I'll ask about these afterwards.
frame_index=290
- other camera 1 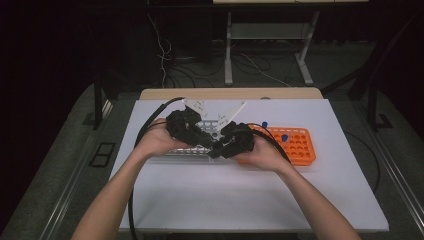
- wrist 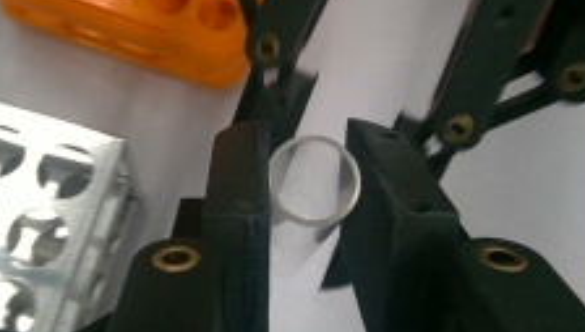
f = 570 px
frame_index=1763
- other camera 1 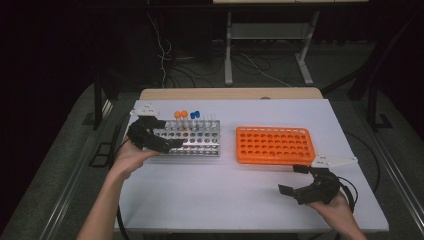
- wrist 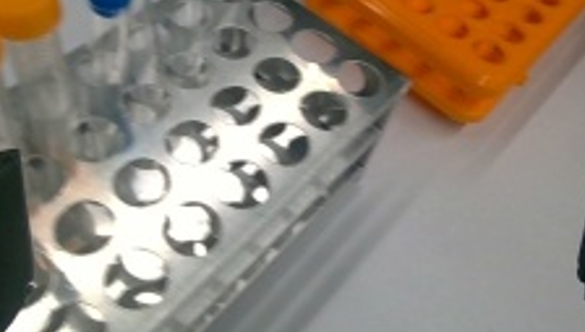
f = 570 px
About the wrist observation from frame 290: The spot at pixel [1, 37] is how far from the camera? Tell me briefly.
Roughly 0.269 meters.
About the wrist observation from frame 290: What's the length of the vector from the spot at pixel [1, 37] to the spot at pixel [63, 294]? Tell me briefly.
Around 0.159 meters.
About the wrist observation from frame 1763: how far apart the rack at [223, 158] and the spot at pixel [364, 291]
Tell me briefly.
Around 0.104 meters.
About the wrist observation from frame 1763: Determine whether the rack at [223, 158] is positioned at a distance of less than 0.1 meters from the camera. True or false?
False
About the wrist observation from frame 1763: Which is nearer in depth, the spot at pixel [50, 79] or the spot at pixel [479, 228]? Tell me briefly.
Closer: the spot at pixel [50, 79]
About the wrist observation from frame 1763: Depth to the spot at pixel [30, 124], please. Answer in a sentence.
The depth is 0.179 meters.
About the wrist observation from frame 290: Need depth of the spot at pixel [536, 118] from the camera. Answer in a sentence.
I'd estimate 0.310 meters.
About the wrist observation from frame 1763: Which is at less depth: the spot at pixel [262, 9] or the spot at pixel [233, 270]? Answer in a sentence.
The spot at pixel [233, 270] is closer.
